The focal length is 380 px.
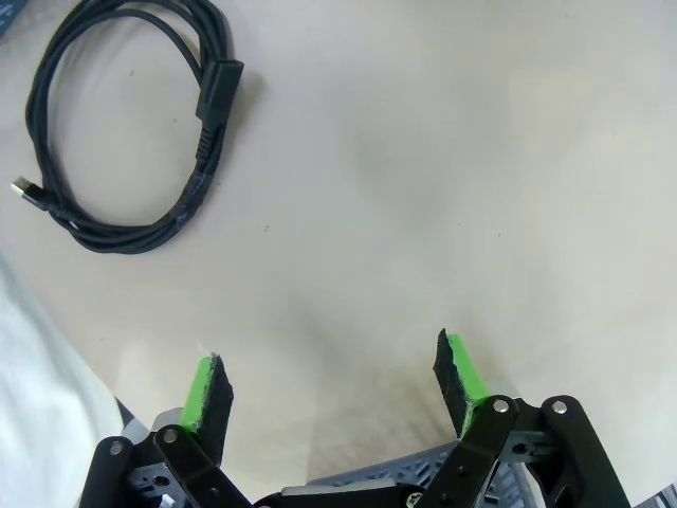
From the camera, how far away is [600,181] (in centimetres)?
19.4

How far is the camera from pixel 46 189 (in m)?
0.205

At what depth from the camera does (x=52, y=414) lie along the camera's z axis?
0.249 metres

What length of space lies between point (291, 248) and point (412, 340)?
3.90 inches

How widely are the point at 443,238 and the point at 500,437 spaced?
0.146 meters

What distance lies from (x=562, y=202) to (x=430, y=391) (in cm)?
16.0

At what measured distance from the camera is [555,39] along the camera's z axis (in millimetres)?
163

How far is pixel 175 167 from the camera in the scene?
20.8 centimetres

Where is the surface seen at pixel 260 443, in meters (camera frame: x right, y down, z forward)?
(-0.070, 0.160, 0.303)

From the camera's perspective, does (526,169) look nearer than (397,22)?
No

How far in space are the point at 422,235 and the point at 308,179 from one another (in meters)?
0.072

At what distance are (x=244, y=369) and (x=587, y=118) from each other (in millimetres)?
281

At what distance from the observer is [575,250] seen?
213 millimetres

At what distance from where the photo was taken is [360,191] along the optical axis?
20.8cm

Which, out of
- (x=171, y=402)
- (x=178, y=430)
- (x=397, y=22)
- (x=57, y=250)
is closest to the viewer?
(x=178, y=430)

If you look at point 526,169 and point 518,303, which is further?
point 518,303

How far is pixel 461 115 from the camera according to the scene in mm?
187

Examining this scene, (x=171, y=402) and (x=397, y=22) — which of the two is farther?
(x=171, y=402)

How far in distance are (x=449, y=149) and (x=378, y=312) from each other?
0.108 meters

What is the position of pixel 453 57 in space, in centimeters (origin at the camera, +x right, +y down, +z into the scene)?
(5.8, -10.5, 17.5)

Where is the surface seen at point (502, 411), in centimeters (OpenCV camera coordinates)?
(4.5, 4.2, 9.4)

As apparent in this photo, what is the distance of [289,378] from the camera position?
0.877ft

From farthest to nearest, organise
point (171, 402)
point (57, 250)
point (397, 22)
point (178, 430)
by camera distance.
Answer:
1. point (171, 402)
2. point (57, 250)
3. point (397, 22)
4. point (178, 430)
